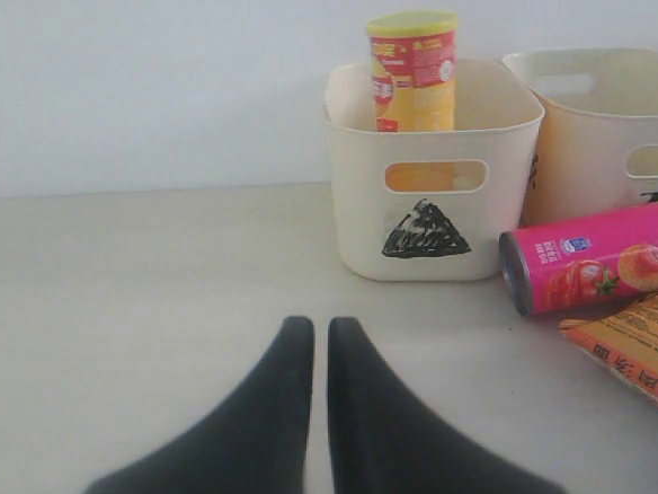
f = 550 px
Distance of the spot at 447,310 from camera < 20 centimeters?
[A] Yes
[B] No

[B] No

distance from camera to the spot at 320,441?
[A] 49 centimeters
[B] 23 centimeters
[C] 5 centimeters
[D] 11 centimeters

[D] 11 centimeters

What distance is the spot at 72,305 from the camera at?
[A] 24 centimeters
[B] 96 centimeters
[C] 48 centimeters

[C] 48 centimeters

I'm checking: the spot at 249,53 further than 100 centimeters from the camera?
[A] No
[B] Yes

[A] No

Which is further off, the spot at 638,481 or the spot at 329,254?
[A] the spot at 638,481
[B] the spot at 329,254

[B] the spot at 329,254

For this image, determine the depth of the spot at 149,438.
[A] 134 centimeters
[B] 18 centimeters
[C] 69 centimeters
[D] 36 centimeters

[D] 36 centimeters

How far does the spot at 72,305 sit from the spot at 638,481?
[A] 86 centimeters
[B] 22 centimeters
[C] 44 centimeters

[C] 44 centimeters

